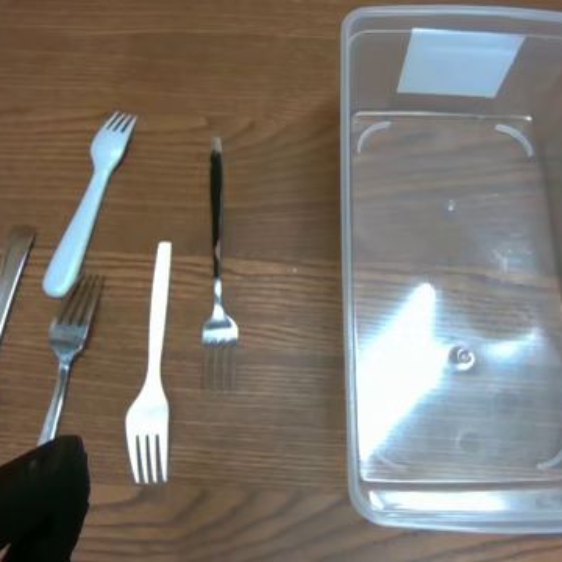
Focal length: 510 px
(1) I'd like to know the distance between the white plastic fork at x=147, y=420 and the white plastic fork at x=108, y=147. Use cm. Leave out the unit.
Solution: 21
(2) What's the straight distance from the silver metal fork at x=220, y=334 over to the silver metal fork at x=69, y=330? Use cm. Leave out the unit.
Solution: 10
